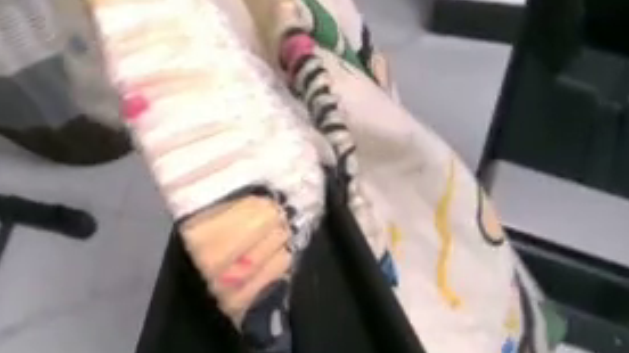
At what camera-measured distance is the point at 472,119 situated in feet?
3.812

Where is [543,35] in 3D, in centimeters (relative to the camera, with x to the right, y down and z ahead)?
(17.6, -11.2, 62.3)

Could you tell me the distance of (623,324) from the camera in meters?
0.551

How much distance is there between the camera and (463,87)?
1187mm

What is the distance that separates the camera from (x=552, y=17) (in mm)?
627

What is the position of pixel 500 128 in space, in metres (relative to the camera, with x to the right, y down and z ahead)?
(0.136, -0.036, 0.589)

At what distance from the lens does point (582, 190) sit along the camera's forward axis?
561 millimetres

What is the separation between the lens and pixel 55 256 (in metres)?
1.073

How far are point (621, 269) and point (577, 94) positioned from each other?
13.7cm

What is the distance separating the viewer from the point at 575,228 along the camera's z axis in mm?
548

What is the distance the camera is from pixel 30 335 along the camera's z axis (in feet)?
3.332

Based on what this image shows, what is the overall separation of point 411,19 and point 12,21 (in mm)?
684

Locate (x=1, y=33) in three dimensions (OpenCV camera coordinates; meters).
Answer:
(-0.349, -0.161, 0.781)

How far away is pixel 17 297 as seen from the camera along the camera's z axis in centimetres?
104.3
